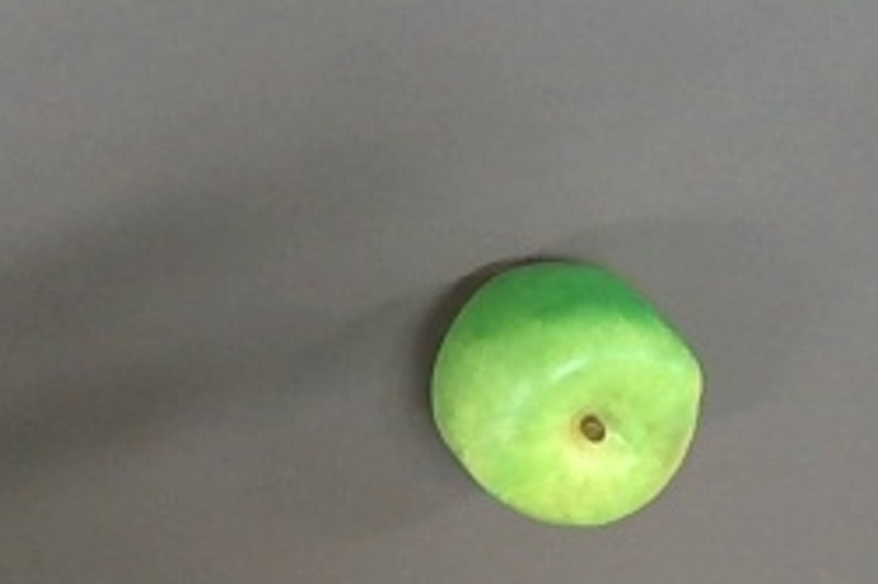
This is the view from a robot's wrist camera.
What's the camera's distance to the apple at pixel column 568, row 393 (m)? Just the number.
0.403
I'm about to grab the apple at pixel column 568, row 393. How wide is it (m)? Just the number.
0.082
